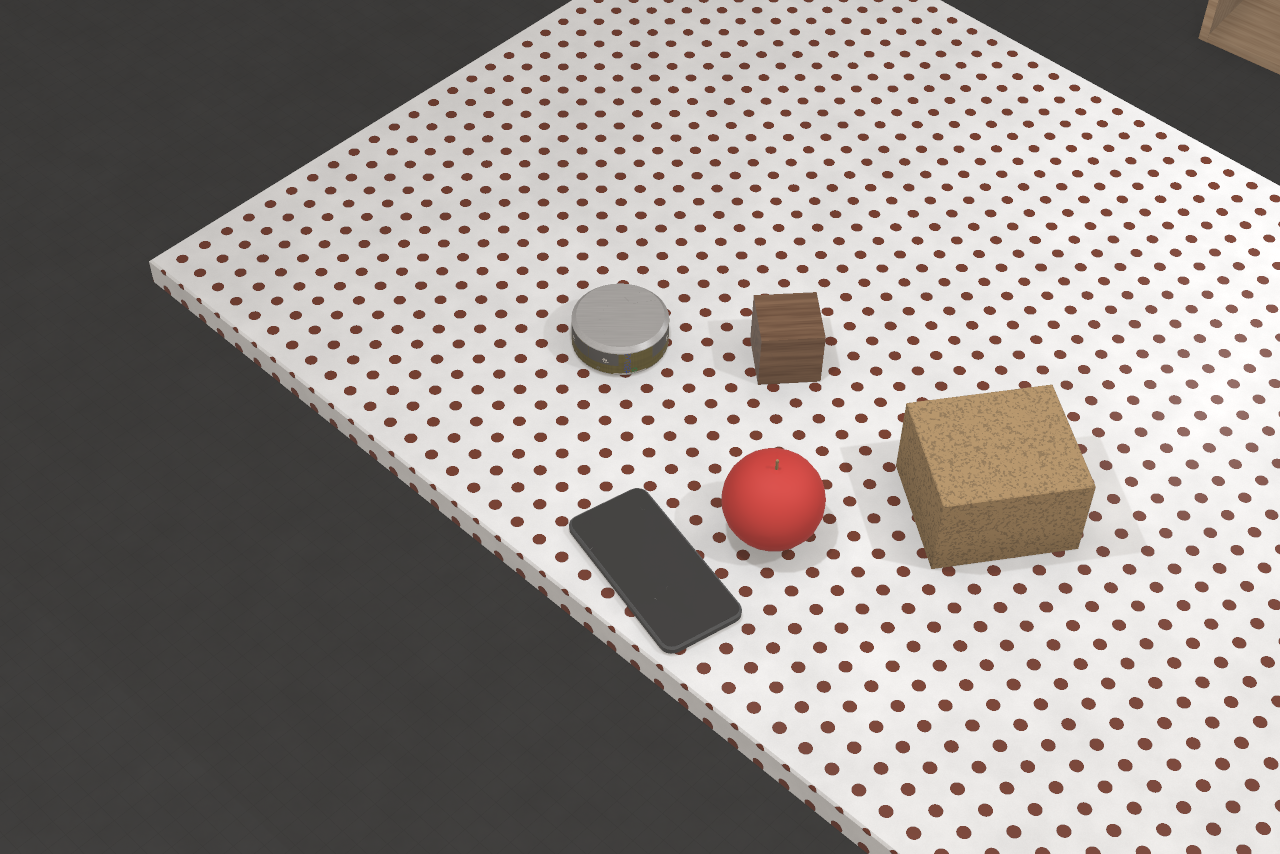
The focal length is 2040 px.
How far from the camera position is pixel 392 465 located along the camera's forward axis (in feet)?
5.638

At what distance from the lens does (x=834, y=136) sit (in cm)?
197.9

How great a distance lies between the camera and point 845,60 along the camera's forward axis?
80.95 inches

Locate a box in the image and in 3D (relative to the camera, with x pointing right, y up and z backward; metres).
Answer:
(993, 476), at (0.276, -0.039, -1.592)

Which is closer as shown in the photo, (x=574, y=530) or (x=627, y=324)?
(x=574, y=530)

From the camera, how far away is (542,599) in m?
2.549

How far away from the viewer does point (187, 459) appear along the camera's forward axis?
2692 mm

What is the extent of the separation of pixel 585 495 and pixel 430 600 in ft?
2.983

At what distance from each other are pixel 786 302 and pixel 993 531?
0.283 m

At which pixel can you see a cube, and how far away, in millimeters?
(787, 338), 1723 millimeters

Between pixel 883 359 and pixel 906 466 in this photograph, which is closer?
pixel 906 466

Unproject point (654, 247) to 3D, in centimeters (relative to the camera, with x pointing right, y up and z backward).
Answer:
(1.3, 16.5, -187.3)

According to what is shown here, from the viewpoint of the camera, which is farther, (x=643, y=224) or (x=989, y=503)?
(x=643, y=224)

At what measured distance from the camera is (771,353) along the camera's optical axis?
1733mm

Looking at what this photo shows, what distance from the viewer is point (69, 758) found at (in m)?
2.388

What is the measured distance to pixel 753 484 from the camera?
1.595 metres

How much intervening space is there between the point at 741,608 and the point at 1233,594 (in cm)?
39.3

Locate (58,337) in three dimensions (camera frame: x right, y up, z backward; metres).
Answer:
(-0.809, 0.125, -2.836)

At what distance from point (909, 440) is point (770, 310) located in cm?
18.1
